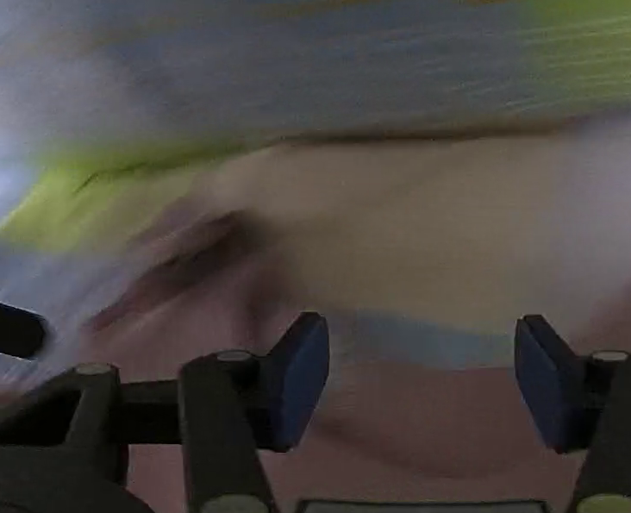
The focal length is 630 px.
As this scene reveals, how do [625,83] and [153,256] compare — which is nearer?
[625,83]

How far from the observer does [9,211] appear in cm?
40.8

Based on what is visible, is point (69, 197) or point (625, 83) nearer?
point (625, 83)

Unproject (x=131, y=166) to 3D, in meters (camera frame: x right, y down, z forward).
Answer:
(-0.111, -0.051, 0.375)

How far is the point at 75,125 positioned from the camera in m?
0.353

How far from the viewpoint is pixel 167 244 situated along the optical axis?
323 mm

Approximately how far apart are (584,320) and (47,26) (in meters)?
0.276

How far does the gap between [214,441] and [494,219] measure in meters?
0.198

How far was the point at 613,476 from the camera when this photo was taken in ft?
0.205

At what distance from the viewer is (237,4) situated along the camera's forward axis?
0.250 metres

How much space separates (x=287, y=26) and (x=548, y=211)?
5.14 inches

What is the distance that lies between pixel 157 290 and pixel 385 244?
0.380 ft

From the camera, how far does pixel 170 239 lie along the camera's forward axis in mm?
325

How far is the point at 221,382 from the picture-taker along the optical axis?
0.093 metres

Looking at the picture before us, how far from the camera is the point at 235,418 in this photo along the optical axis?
0.083m

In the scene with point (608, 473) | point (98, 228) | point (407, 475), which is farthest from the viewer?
point (98, 228)

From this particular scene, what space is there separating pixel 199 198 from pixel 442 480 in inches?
7.66

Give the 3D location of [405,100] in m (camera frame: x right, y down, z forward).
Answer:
(0.038, -0.067, 0.272)

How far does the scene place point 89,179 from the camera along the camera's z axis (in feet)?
1.277

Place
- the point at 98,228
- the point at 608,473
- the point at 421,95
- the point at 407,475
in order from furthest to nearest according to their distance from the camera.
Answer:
the point at 98,228
the point at 421,95
the point at 407,475
the point at 608,473

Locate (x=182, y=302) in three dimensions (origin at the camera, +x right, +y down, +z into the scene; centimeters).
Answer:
(-6.2, 2.2, 29.7)

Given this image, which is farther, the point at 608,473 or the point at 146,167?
the point at 146,167

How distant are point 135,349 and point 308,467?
108 mm
